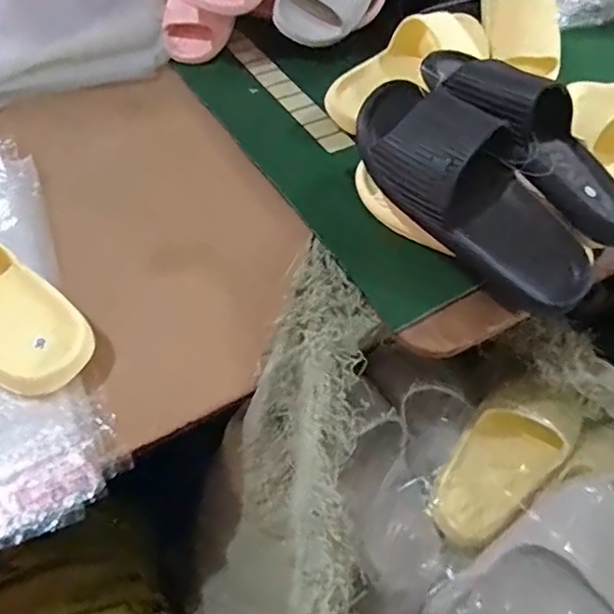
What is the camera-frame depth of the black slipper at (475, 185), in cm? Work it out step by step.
Edge pixels: (381, 103), (589, 290)
Actual span parallel to the image plane ≈ 25.9 cm
Span in pixels = sqrt((589 - 381)^2 + (290 - 103)^2) = 280 px
Focal length ≈ 590 px
Depth = focal length * actual span / span in pixels = 590 * 25.9 / 280 = 54.6 cm
